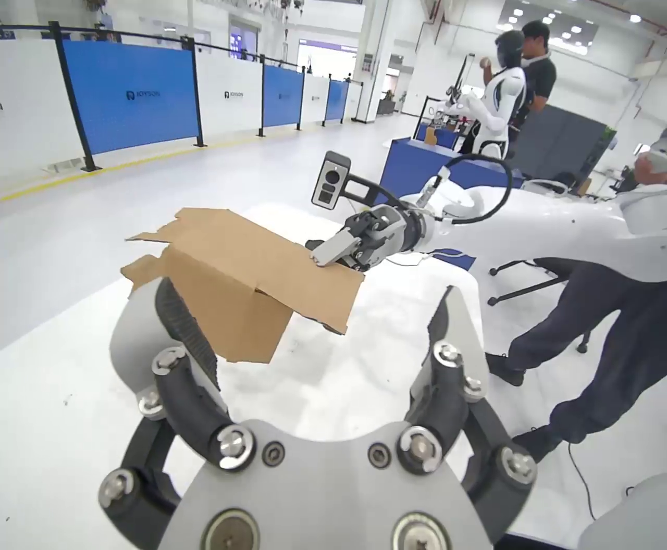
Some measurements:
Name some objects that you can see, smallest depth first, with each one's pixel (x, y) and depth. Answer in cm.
- blue table: [409, 163]; 123.2 cm
- white humanoid robot: [505, 94]; 156.7 cm
- blue barrier panel: [127, 96]; 219.2 cm
- white barrier panel: [230, 89]; 318.2 cm
- blue barrier panel: [282, 87]; 400.4 cm
- white barrier panel: [316, 91]; 482.0 cm
- blue barrier panel: [338, 90]; 550.5 cm
- white barrier panel: [354, 89]; 579.3 cm

